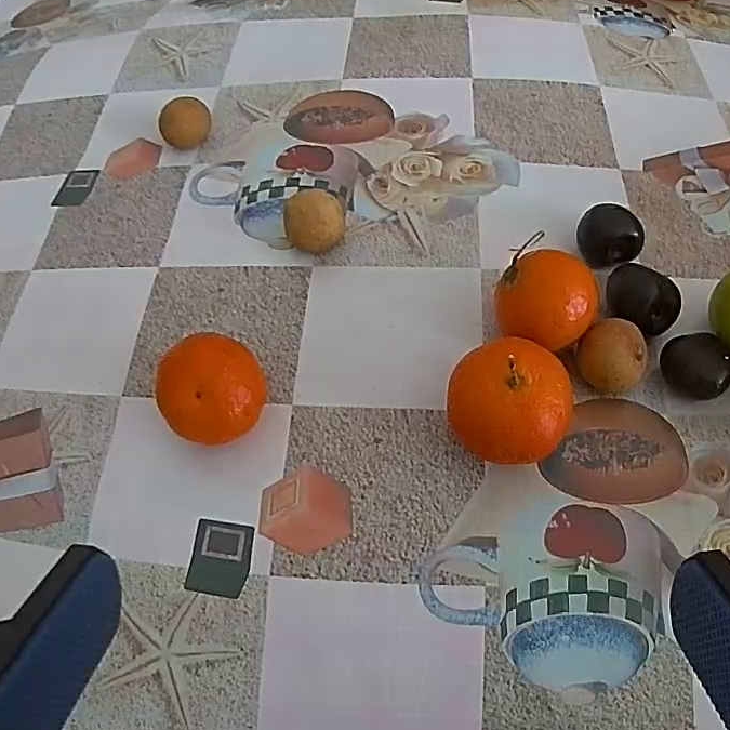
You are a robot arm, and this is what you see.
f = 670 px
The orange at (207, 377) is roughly 1.4 inches across.
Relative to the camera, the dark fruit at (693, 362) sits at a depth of 8.3 inches.
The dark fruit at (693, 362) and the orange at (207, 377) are 6.3 inches apart.
